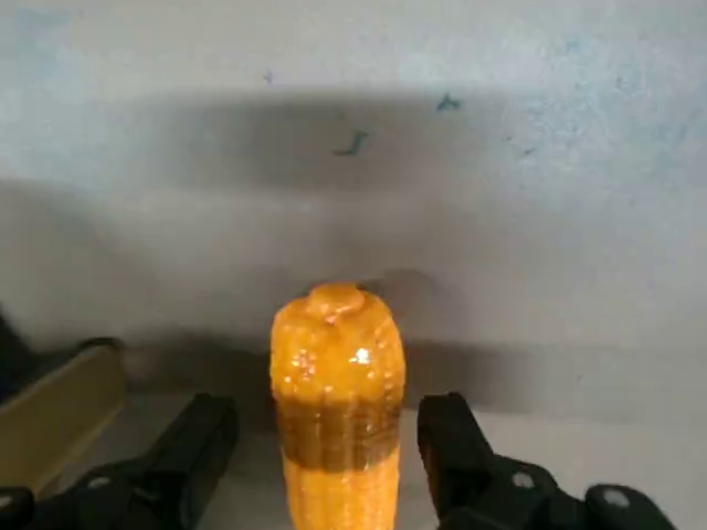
**Question:** Is the separation between the point at (255,421) and the camera under 3 in?
**Answer:** no

**Question:** Quick one: depth of the corn at (337,398)?
**Answer:** 5.1 in

**Question:** the depth at the point at (204,327)?
**Answer:** 7.1 in

**Question:** Which is nearer to the camera, would you say: the point at (528,62) or the point at (137,186)?
**Answer:** the point at (528,62)

**Question:** Find the distance between the point at (424,150) and the camera.
**Answer:** 5.8 in

**Question:** How far from the camera would you say the point at (137,306) is?
**Answer:** 7.1 in

**Question:** Camera-to-point at (118,420) range?
**Answer:** 8.0 in

